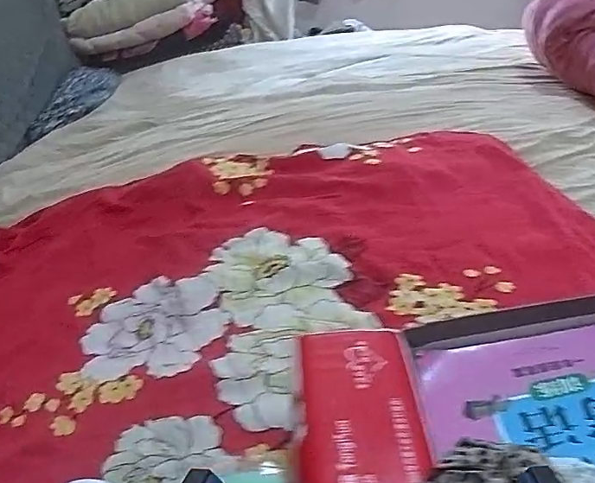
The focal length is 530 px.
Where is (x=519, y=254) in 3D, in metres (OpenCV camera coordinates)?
(0.225, 0.009, 0.511)

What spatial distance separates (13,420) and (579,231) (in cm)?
61.3

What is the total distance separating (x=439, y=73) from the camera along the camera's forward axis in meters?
1.18

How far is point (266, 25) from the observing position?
7.815 ft

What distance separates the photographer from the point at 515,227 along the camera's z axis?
0.56m

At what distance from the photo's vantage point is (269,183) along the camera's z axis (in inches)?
28.12

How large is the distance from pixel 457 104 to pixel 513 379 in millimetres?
721

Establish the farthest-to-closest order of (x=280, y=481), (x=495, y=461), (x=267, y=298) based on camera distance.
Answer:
(x=267, y=298) > (x=280, y=481) > (x=495, y=461)

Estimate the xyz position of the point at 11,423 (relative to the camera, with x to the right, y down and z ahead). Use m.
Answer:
(-0.268, 0.152, 0.417)

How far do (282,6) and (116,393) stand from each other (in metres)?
2.31

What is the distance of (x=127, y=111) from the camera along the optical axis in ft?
4.25

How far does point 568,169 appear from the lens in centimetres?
69.3

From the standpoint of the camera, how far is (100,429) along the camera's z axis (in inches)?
15.66

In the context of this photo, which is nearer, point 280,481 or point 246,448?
point 280,481

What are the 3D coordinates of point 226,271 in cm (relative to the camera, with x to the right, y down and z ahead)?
(-7.6, 3.1, 56.3)

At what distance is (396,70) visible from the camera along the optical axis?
1257mm

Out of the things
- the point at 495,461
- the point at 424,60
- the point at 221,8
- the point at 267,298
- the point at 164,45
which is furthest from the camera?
the point at 221,8

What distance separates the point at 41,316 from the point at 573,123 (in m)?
0.88

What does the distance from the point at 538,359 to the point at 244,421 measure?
0.770ft

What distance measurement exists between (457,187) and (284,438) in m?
0.41

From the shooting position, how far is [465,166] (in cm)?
69.0

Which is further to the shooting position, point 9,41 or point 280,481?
point 9,41
